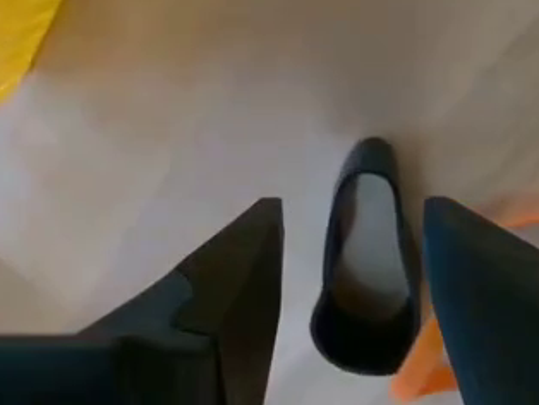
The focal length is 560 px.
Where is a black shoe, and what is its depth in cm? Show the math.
Position in the image: (364, 326)
Edges: (356, 371), (394, 158)
Span in the image = √((394 - 356)² + (371 - 158)²) = 216 px
Real span ≈ 4.9 cm
Distance = focal length × real span / span in the image = 560 × 4.9 / 216 = 12.7 cm
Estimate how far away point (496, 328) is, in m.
0.075
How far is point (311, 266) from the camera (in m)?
0.146
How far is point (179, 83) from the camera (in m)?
0.139
